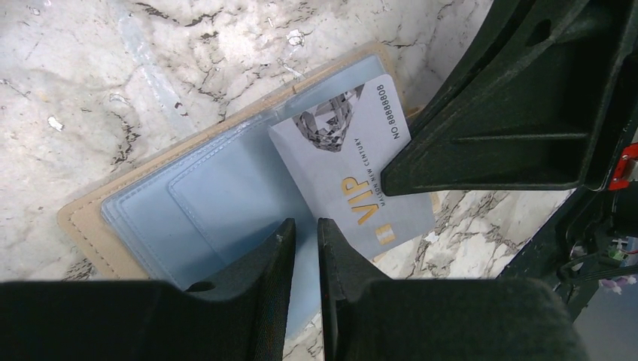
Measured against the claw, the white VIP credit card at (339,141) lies right.
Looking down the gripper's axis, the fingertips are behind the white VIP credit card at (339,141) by 2.1 cm.
